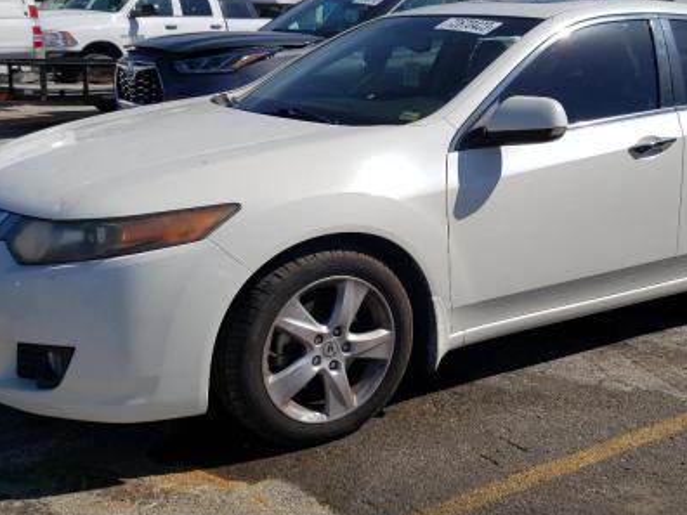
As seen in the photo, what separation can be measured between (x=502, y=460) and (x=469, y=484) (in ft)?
0.78

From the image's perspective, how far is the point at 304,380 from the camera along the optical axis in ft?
11.9

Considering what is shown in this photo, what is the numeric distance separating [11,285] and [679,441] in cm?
238

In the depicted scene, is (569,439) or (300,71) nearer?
(569,439)

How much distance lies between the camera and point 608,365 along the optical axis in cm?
464

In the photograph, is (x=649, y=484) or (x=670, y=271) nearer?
(x=649, y=484)

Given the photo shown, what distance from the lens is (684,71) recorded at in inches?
184

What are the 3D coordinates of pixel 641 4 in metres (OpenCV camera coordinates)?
(1.34, -1.15, 4.73)

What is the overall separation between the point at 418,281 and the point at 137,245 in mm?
1048

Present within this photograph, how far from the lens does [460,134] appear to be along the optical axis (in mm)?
3937

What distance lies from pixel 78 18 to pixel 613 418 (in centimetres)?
1355

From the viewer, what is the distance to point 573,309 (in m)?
4.32

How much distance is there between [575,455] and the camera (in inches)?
147

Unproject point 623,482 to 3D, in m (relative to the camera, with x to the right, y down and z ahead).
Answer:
(0.94, 0.75, 3.51)

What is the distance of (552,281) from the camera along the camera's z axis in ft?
13.7

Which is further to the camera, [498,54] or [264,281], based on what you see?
[498,54]

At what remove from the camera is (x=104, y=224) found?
3360 mm

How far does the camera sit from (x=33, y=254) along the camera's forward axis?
3410mm

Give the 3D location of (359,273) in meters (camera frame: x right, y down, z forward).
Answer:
(0.06, 0.05, 3.65)

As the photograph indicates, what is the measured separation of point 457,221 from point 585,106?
34.9 inches

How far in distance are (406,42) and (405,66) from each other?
245 millimetres
